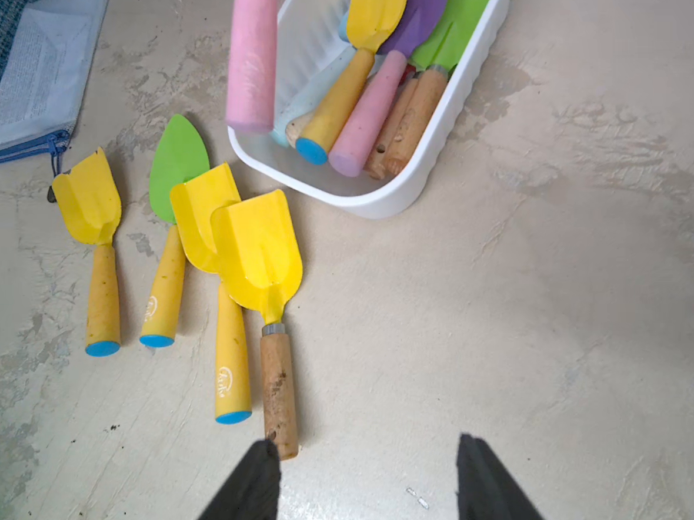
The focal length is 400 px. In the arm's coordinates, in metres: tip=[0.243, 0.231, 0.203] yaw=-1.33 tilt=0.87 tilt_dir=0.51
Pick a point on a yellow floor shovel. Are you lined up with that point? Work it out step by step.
Yellow floor shovel: at (87, 194)
Spot straight below the gripper: (450, 425)
Offset right in the picture ≈ -0.352 m
Offset up in the picture ≈ 0.194 m
Picture right, in the arm's axes = (cos(yaw), sin(yaw)) = (cos(-1.33), sin(-1.33)) = (0.238, -0.971)
Picture up, in the arm's axes = (-sin(yaw), cos(yaw)) = (0.971, 0.238)
Move = offset right × picture right + offset up × picture up = -0.352 × (0.238, -0.971) + 0.194 × (0.971, 0.238) = (0.105, 0.388) m
Target = tip + move = (0.243, 0.231) + (0.105, 0.388) = (0.348, 0.619) m
Distance to move = √(0.105² + 0.388²) = 0.402 m
Lined up (within 0.02 m)? 0.402 ≥ 0.02, so no
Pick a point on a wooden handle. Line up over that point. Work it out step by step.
Wooden handle: at (432, 82)
Spot straight below the gripper: (450, 425)
Offset right in the picture ≈ 0.007 m (as if seen from straight overhead; perspective puts the point's pixel left of the landing spot)
Offset up in the picture ≈ 0.219 m
Picture right, in the arm's axes = (cos(yaw), sin(yaw)) = (cos(-1.33), sin(-1.33)) = (0.238, -0.971)
Picture up, in the arm's axes = (-sin(yaw), cos(yaw)) = (0.971, 0.238)
Move = offset right × picture right + offset up × picture up = 0.007 × (0.238, -0.971) + 0.219 × (0.971, 0.238) = (0.214, 0.045) m
Target = tip + move = (0.243, 0.231) + (0.214, 0.045) = (0.457, 0.276) m
Distance to move = √(0.214² + 0.045²) = 0.219 m
Lined up before the move (within 0.02 m)? 0.219 ≥ 0.02, so no
